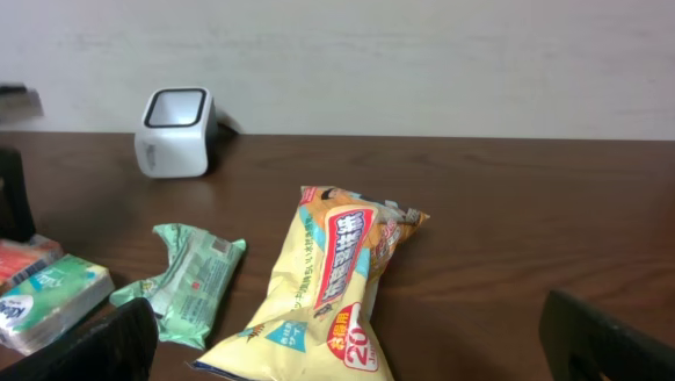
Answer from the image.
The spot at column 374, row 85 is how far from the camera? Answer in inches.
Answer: 21.5 inches
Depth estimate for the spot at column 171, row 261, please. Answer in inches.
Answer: 11.9 inches
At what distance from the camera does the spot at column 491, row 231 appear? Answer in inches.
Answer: 15.3 inches
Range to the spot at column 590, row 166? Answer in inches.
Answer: 19.9 inches
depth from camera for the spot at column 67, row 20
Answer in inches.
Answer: 20.6 inches
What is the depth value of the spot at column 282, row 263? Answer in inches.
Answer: 12.1 inches
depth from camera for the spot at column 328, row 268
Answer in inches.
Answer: 10.6 inches
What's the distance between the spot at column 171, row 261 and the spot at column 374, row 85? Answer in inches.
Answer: 14.6 inches
